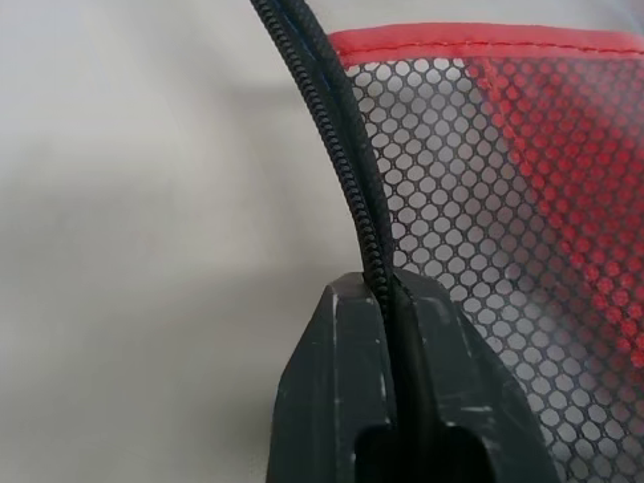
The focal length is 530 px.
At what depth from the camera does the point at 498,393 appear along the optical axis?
0.064 metres

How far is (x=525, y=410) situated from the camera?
64 millimetres

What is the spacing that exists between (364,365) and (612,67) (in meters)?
0.119

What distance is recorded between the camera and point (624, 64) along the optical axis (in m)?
0.139

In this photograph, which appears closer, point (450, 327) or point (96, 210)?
point (450, 327)

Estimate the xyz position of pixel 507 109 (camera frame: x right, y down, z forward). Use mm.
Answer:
(44, -32, 124)

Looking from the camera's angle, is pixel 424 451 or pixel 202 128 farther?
pixel 202 128

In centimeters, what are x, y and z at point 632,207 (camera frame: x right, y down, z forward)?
(7.1, -0.8, 11.8)

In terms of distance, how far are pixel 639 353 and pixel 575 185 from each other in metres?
0.039

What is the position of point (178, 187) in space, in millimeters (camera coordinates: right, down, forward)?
(-35, -13, 129)

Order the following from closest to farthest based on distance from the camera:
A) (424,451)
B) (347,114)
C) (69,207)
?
(424,451)
(347,114)
(69,207)

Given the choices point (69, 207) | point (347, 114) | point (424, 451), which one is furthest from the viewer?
point (69, 207)

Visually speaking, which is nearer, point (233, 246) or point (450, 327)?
point (450, 327)

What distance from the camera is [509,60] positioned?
0.131 metres

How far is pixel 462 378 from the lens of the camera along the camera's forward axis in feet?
0.213

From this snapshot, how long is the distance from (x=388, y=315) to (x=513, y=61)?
8.4 centimetres

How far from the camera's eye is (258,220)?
124 millimetres

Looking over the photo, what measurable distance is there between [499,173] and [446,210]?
0.66 inches

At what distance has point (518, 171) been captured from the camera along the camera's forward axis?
0.384 ft

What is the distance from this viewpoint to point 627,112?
12.9 centimetres

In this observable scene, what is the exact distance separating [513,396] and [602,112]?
0.305 feet

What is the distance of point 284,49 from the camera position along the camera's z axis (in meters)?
0.090

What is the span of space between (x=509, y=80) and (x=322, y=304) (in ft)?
0.275
